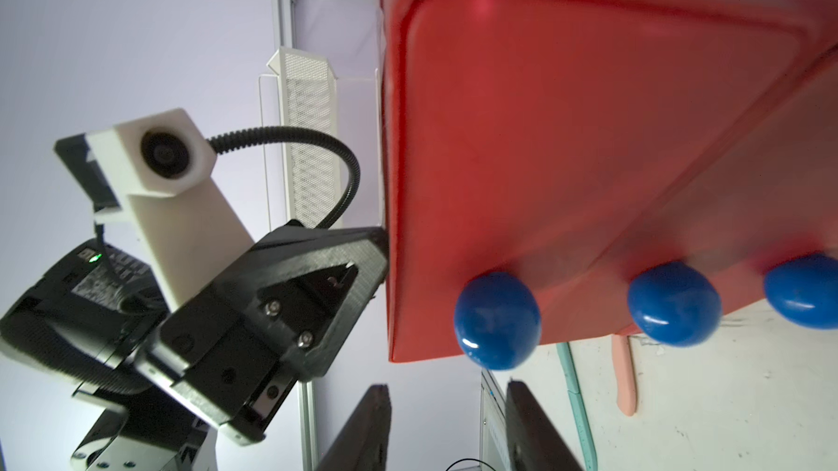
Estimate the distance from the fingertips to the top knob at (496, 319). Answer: 3 cm
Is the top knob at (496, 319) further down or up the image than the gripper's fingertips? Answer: up
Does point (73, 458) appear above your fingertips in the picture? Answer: no
